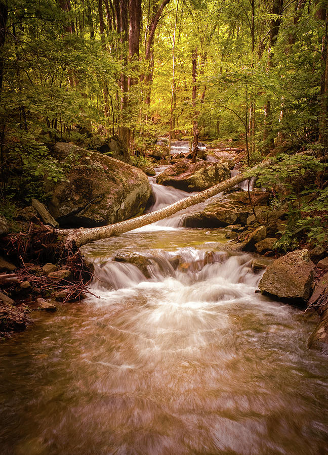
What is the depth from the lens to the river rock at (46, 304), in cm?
360.5
